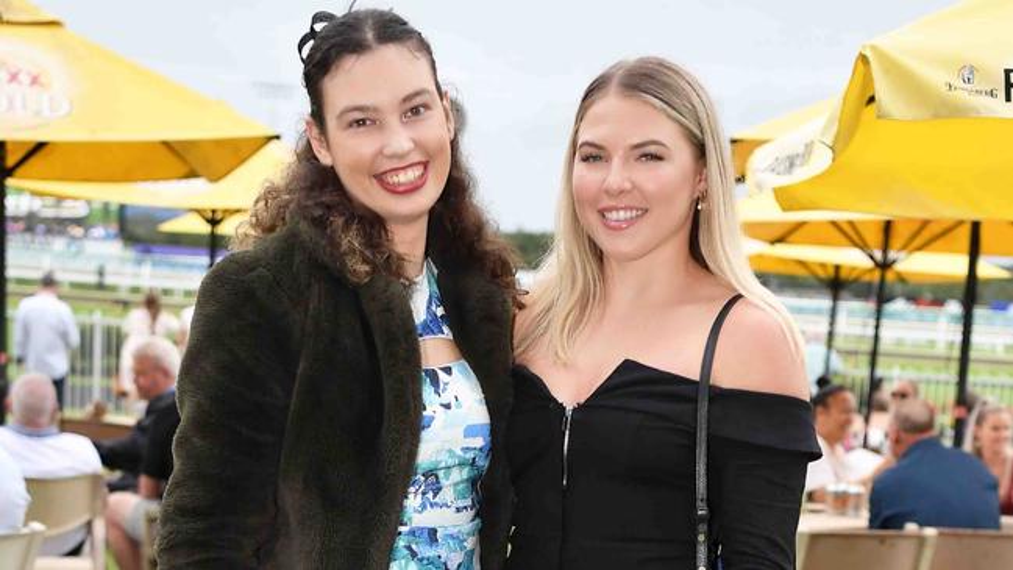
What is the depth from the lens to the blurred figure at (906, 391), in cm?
1014.8
